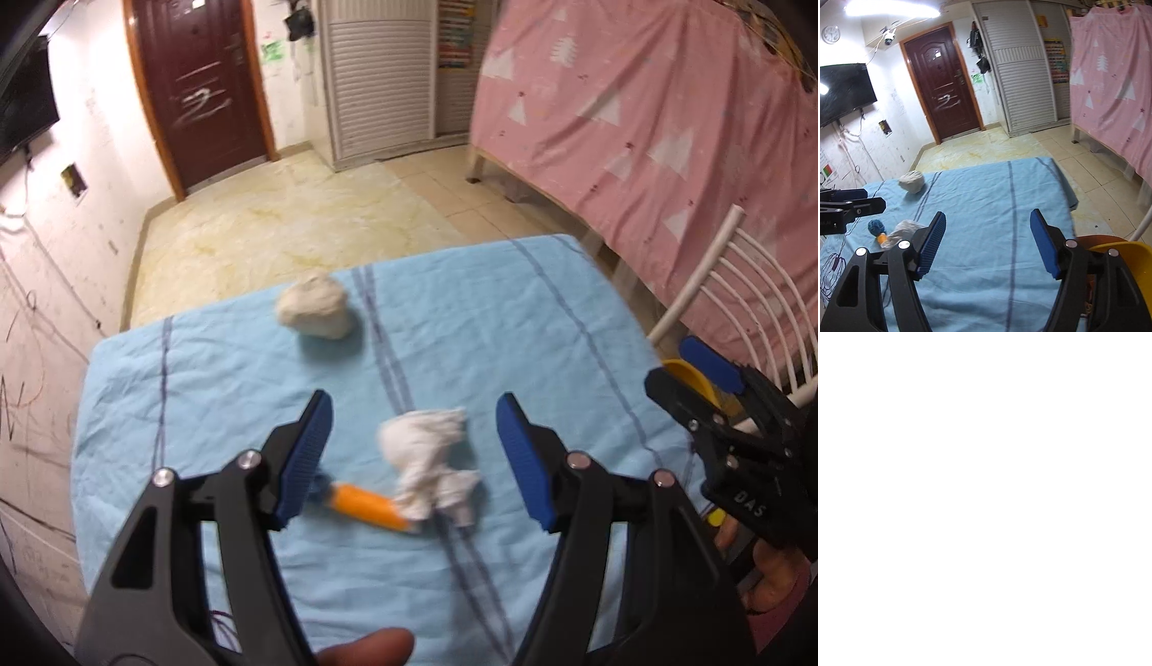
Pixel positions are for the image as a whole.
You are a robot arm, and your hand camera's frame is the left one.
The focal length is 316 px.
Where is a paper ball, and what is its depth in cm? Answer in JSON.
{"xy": [314, 311], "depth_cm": 21.6}
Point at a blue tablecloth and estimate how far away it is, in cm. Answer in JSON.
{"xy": [511, 318], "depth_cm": 25.9}
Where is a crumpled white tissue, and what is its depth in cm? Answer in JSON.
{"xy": [432, 461], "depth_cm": 16.7}
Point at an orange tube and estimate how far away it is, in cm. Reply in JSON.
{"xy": [368, 505], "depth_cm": 15.8}
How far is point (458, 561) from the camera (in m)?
0.15
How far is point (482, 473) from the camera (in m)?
0.18
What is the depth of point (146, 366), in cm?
21.5
